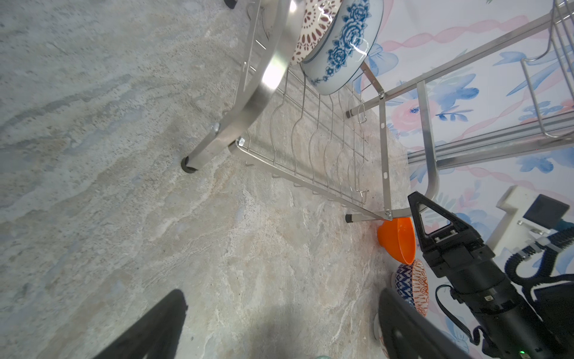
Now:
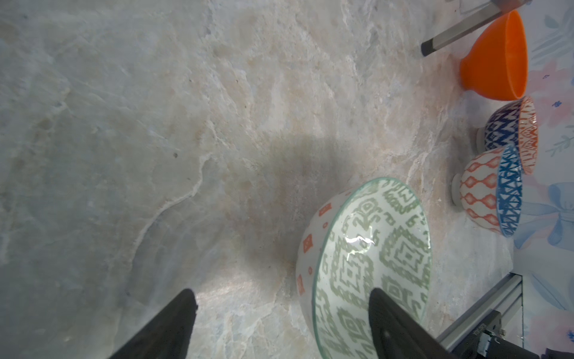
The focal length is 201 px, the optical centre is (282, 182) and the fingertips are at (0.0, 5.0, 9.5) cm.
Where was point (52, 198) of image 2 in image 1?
out of view
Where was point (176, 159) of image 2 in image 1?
[192, 341]
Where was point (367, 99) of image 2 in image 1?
[315, 270]
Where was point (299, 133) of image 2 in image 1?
[269, 305]
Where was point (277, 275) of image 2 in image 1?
out of view
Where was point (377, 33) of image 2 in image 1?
[323, 225]
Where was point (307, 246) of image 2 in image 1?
out of view
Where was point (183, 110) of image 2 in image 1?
[203, 305]
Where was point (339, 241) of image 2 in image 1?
out of view
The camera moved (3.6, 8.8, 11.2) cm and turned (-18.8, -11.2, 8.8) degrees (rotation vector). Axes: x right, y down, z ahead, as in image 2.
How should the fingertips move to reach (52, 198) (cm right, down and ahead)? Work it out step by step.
Same point in image 1: out of view, so can't triangulate
Estimated depth ≈ 9.1 cm
Right of the camera = (x − centre x) × depth ÷ focal length = (52 − 282) × 9.1 ÷ 201 = -10.4 cm
Down from the camera = (y − centre y) × depth ÷ focal length = (198 − 182) × 9.1 ÷ 201 = 0.7 cm
From the fingertips = (right, down, depth) − fingertips = (-10.4, 0.7, 9.1) − (0.0, 5.0, 9.5) = (-10.4, -4.3, -0.4) cm
Between the fingers? no
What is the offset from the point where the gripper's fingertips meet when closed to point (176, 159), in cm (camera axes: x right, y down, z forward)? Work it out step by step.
Same point in image 1: (192, 341)
Lens distortion: small, but non-square pixels can throw off triangulation
Estimated depth ≈ 11.7 cm
Right of the camera = (x − centre x) × depth ÷ focal length = (176 − 282) × 11.7 ÷ 201 = -6.2 cm
Down from the camera = (y − centre y) × depth ÷ focal length = (159 − 182) × 11.7 ÷ 201 = -1.3 cm
From the fingertips = (right, down, depth) − fingertips = (-6.2, -1.3, 11.7) − (0.0, 5.0, 9.5) = (-6.2, -6.3, 2.2) cm
Between the fingers? no
